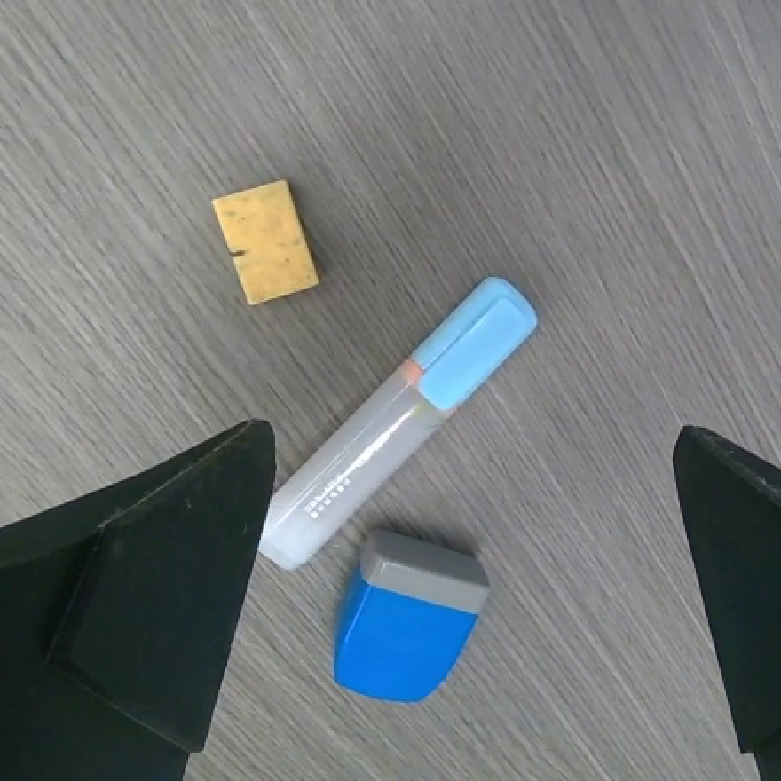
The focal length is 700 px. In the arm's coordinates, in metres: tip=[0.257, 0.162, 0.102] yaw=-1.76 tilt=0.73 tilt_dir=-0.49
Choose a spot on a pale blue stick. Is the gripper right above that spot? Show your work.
Pale blue stick: at (393, 426)
Spot straight below the gripper: (413, 369)
Offset right in the picture ≈ -0.007 m
Offset up in the picture ≈ -0.019 m
Picture right, in the arm's axes = (cos(yaw), sin(yaw)) = (cos(-1.76), sin(-1.76)) = (-0.188, -0.982)
Picture up, in the arm's axes = (-sin(yaw), cos(yaw)) = (0.982, -0.188)
Move = offset right × picture right + offset up × picture up = -0.007 × (-0.188, -0.982) + (-0.019) × (0.982, -0.188) = (-0.017, 0.010) m
Target = tip + move = (0.257, 0.162) + (-0.017, 0.010) = (0.240, 0.172) m
Length of the move = √((-0.017)² + 0.010²) = 0.01972 m
Lined up (within 0.02 m)? 0.01972 < 0.02, so yes
